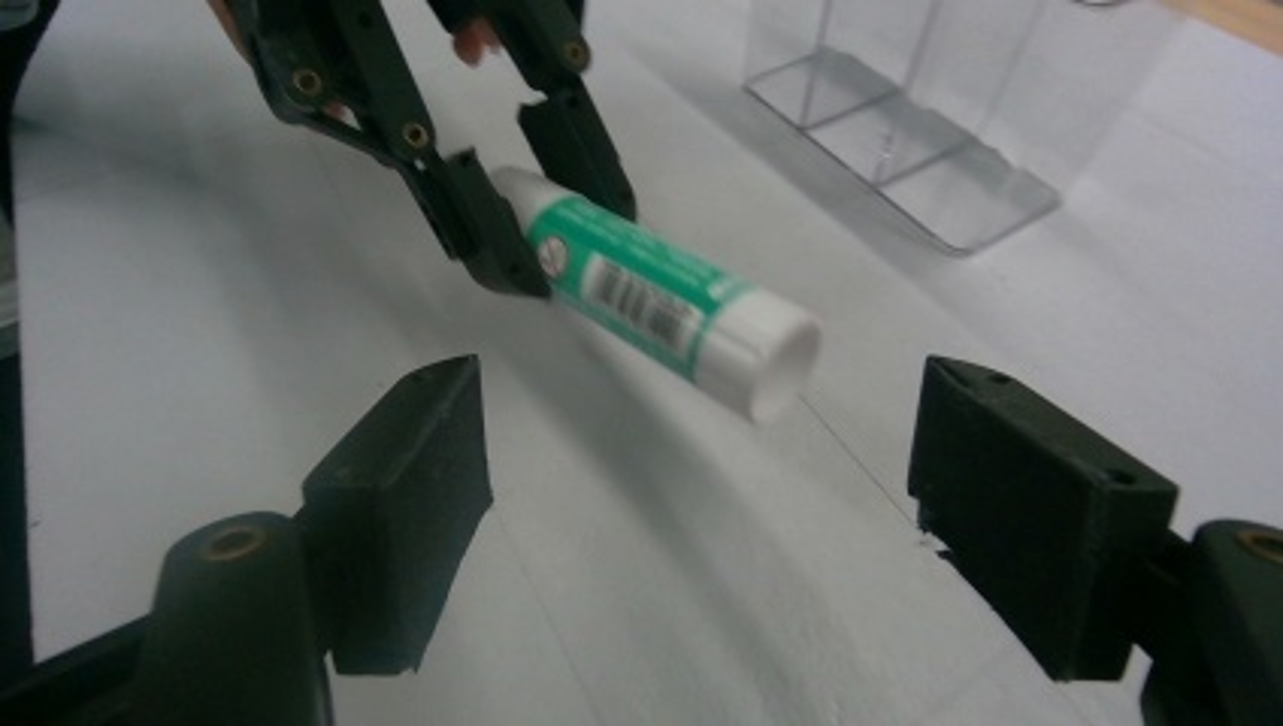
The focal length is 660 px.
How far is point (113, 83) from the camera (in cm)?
28.8
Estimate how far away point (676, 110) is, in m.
0.278
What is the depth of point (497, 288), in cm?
16.2
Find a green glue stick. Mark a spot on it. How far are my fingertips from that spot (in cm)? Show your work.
Where the fingertips would meet: pixel (691, 413), depth: about 11.2 cm
Green glue stick: pixel (715, 325), depth: about 13.4 cm
Forward = object depth - fingertip depth = 13.4 - 11.2 = 2.2 cm
Right of the fingertips: about 0.7 cm
Down from the fingertips: about -1.6 cm
Straight-line distance = sqrt(forward^2 + right^2 + down^2) = sqrt(2.2^2 + 0.7^2 + (-1.6)^2) = 2.8 cm
